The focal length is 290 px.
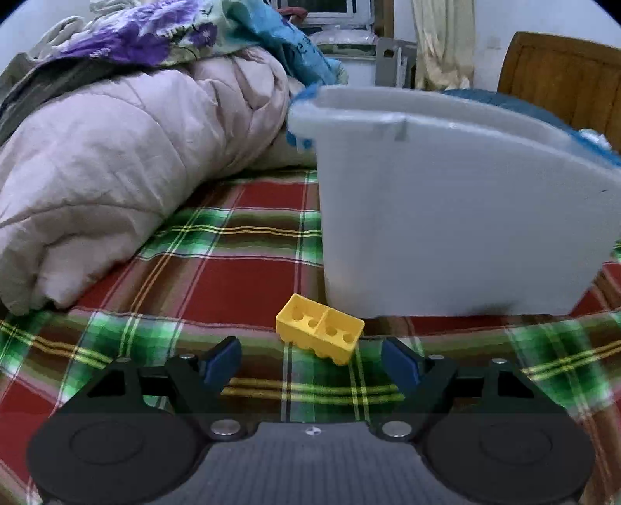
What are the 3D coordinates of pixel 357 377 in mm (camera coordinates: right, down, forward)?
(28, 61, 165)

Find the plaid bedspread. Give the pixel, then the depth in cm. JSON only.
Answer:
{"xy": [241, 272], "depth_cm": 23.5}

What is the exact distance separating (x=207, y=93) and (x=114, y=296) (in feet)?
0.826

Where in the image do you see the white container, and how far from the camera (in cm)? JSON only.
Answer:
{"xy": [446, 218], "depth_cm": 13.6}

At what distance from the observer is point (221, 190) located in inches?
14.26

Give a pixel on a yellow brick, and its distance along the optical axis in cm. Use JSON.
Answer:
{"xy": [320, 334], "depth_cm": 16.3}

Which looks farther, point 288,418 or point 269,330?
point 269,330

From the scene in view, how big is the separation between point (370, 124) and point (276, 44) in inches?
15.02

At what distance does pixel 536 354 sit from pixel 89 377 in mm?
327

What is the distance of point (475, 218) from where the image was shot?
0.439 feet

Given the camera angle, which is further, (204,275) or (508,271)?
(204,275)

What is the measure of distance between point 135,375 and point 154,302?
0.147 m

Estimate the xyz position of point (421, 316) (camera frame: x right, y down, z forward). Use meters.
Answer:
(0.081, 0.029, 0.198)

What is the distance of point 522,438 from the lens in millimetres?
45

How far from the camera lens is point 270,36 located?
322 mm

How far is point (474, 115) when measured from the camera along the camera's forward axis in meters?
0.227

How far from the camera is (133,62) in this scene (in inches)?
8.85

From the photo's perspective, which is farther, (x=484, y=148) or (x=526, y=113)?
(x=526, y=113)

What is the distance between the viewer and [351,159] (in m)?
0.120

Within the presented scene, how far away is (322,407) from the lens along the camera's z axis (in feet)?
0.491
